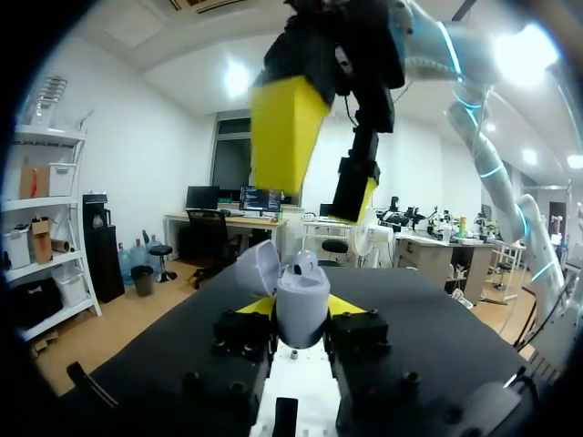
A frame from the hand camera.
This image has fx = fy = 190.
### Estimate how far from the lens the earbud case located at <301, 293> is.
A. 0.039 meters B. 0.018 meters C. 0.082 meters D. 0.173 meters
C.

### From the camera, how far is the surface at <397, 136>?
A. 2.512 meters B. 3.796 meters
A.

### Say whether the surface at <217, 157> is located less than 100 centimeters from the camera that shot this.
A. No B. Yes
A.

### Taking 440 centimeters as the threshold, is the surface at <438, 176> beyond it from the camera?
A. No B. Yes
A.

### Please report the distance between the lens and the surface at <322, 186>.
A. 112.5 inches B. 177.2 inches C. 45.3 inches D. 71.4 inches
A.

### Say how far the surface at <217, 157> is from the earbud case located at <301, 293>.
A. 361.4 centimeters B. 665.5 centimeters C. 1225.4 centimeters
A.

